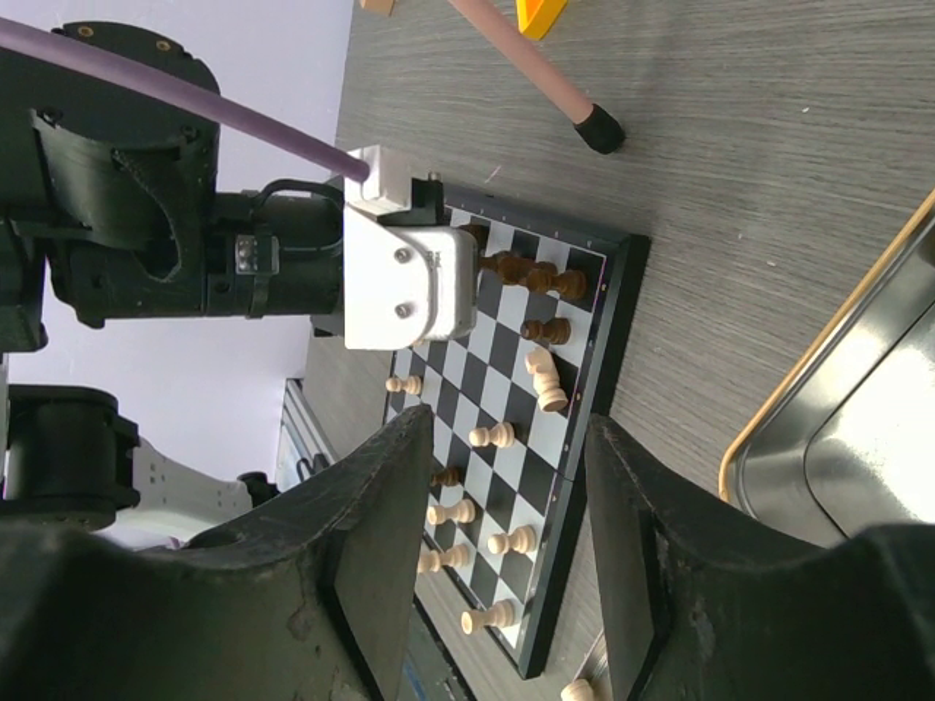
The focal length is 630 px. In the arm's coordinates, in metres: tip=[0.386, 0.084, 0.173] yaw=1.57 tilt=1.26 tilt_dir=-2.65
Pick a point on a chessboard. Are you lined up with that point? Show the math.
Chessboard: pixel (520, 481)
Going straight down, the gripper lands at: (855, 424)
Offset right in the image: about -0.212 m
Offset up in the image: about -0.037 m
Image right, in the arm's axes = (cos(yaw), sin(yaw)) = (cos(1.57), sin(1.57)) = (0.001, 1.000)
Image up, in the arm's axes = (-sin(yaw), cos(yaw)) = (-1.000, 0.001)
Move = offset right * image right + offset up * image up = -0.212 * (0.001, 1.000) + (-0.037) * (-1.000, 0.001) = (0.037, -0.212) m
Goal = tip + move = (0.386, 0.084) + (0.037, -0.212) = (0.423, -0.128) m
Length of the move = sqrt(0.037^2 + (-0.212)^2) = 0.215 m
Lined up (within 0.02 m)? 0.215 >= 0.02, so no
